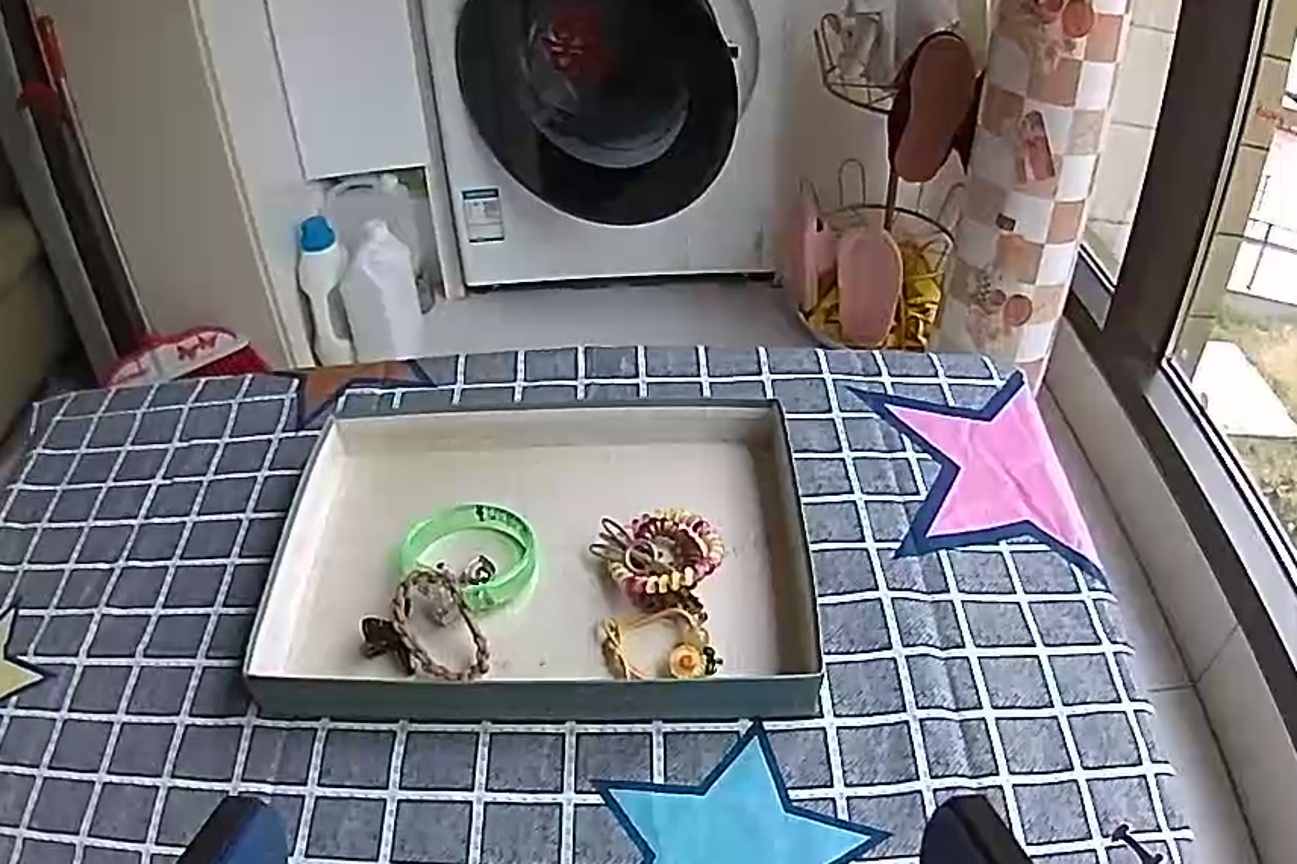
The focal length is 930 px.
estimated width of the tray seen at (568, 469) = 306 mm
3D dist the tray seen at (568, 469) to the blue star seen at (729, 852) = 268 mm
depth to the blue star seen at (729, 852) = 410 mm
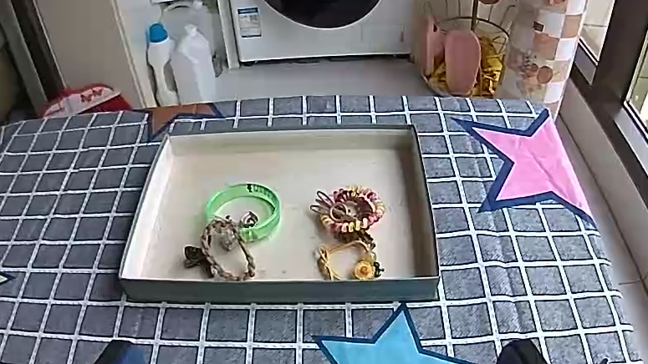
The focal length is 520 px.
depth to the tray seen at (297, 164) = 579 mm
